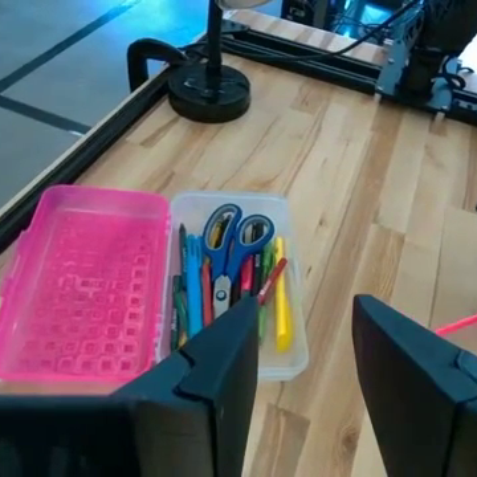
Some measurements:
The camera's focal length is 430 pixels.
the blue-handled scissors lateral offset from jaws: Left by 0.055 m.
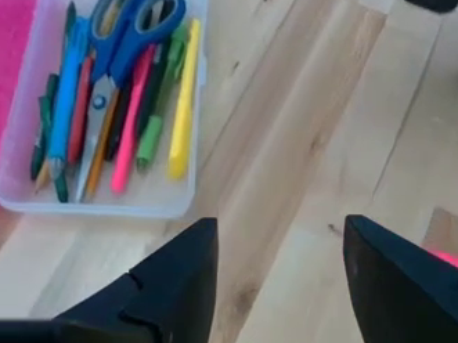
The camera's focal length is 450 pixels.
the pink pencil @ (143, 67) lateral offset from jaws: Left by 0.088 m.
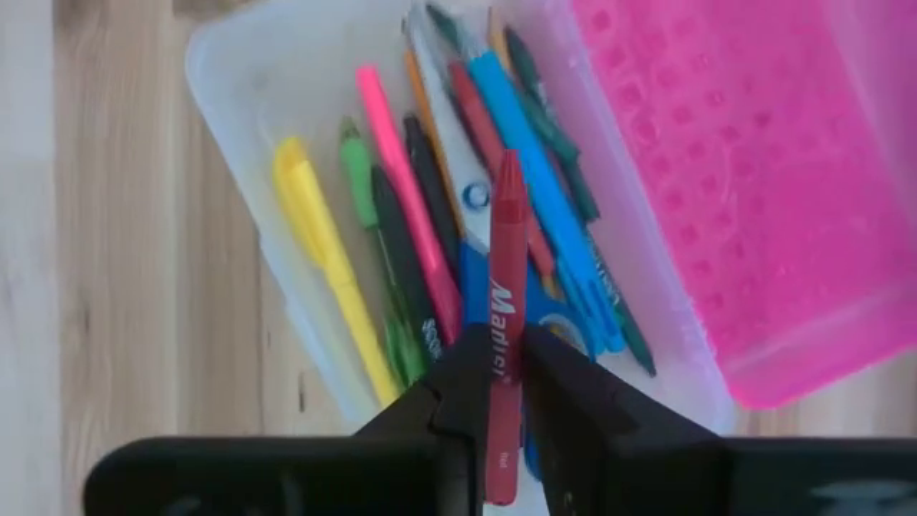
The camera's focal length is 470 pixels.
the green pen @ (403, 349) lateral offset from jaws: Left by 0.033 m.
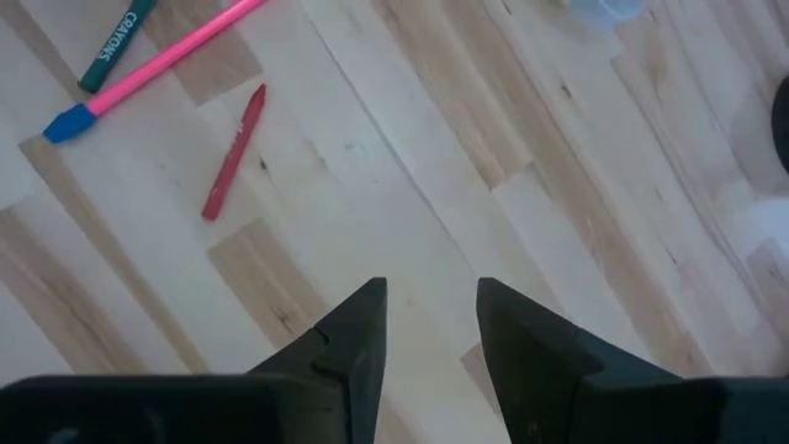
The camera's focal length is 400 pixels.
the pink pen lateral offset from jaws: Left by 0.181 m.
